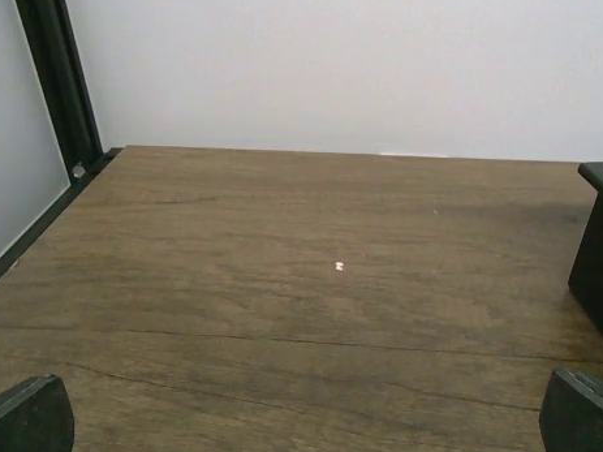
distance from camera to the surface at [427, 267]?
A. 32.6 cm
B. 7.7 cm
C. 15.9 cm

A. 32.6 cm

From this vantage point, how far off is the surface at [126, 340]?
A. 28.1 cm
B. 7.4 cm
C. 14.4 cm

A. 28.1 cm

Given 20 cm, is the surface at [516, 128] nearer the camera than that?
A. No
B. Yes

A. No

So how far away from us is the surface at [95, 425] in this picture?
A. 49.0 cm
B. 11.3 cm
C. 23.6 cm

C. 23.6 cm

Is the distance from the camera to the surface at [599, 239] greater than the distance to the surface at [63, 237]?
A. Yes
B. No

B. No

